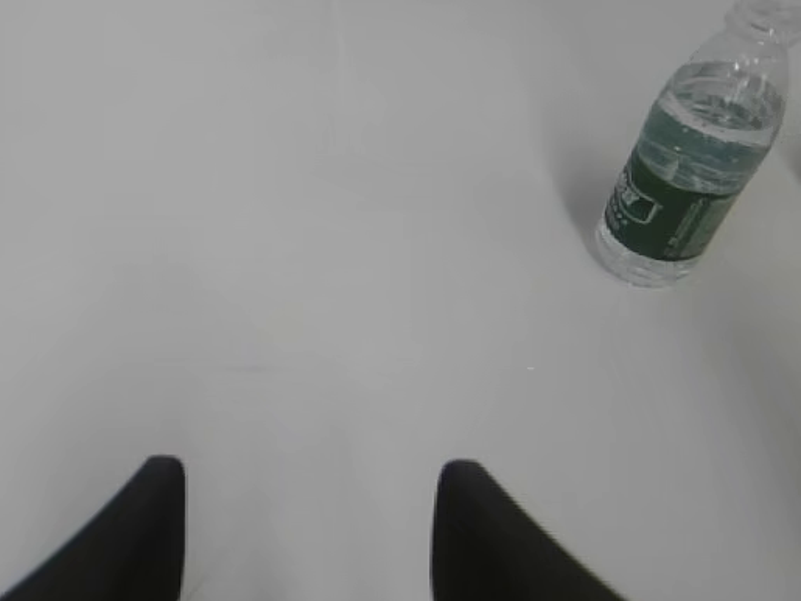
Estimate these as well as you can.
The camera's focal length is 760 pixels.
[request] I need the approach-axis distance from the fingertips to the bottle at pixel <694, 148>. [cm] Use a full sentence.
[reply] Counting only the direction the gripper points, the bottle at pixel <694, 148> is ahead of the jaw tips by 28.0 centimetres.
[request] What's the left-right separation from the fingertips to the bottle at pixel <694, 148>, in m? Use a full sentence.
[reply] The TCP must translate sideways to align with the bottle at pixel <694, 148>, by 0.186 metres to the right.
